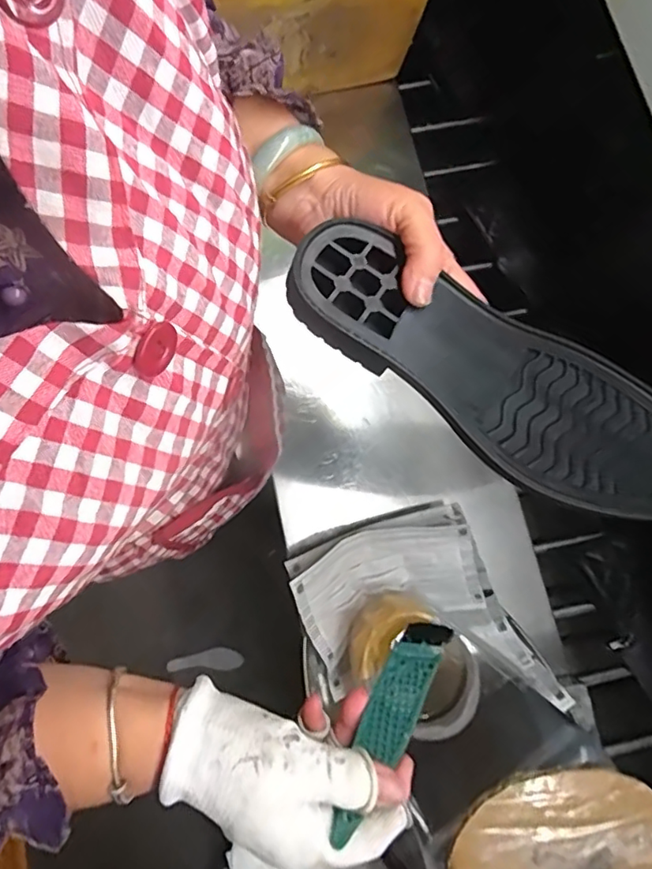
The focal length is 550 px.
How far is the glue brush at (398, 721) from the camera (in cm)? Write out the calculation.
Edges: (428, 622), (337, 849)
Real span across the view ≈ 14.3 cm
Span in pixels = √((428 - 337)² + (849 - 622)²) = 245 px
Distance = focal length · real span / span in pixels = 550 · 14.3 / 245 = 32.1 cm
